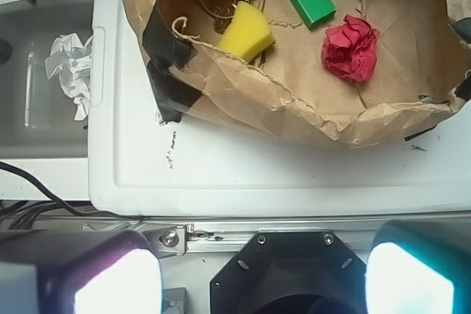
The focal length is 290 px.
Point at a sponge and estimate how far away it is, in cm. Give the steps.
Pixel: (246, 33)
Edge pixels: (229, 24), (271, 44)
Size in pixels = √((271 - 229)² + (44 - 24)²) = 47 px
Physical size ≈ 4.1 cm
Distance = focal length · physical size / size in pixels = 290 · 4.1 / 47 = 25.3 cm
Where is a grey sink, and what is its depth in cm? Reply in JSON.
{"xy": [18, 80], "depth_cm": 31.6}
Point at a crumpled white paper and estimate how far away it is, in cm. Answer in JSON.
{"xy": [70, 61], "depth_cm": 31.4}
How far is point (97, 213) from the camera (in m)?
0.292
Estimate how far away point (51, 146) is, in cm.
30.8
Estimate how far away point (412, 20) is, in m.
0.283
